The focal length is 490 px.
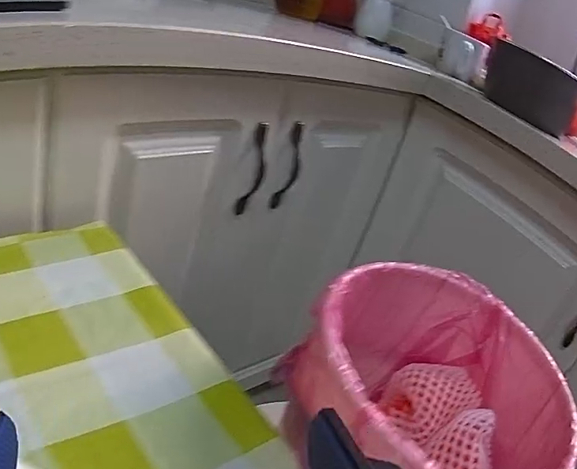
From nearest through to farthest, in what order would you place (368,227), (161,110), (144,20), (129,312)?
1. (129,312)
2. (144,20)
3. (161,110)
4. (368,227)

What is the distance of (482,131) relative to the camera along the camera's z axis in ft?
2.35

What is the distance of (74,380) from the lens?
0.966 feet

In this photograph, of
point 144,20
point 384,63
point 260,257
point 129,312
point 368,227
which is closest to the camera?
point 129,312

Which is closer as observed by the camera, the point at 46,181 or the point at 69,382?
the point at 69,382

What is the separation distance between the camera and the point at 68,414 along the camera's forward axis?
0.888 feet

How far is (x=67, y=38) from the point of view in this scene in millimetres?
337

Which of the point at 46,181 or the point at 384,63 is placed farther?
the point at 384,63

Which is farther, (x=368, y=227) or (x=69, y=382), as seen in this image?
(x=368, y=227)

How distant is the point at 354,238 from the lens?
0.91 m

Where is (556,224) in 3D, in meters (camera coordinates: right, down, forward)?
(0.410, -0.027, 0.656)

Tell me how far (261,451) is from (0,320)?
215 millimetres

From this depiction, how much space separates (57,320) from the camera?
335 mm

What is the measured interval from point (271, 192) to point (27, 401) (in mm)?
460

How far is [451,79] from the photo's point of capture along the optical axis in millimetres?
784

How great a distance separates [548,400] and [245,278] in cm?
49.0

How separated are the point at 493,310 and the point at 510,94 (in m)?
0.42

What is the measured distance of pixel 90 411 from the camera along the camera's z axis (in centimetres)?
27.8

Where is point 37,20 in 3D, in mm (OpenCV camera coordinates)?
(-184, -177, 322)

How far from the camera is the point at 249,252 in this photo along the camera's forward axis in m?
0.71

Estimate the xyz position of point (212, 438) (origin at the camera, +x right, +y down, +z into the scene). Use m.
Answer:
(-0.046, 0.133, 0.297)

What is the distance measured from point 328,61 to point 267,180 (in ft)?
0.59

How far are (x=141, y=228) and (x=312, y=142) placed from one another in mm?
270
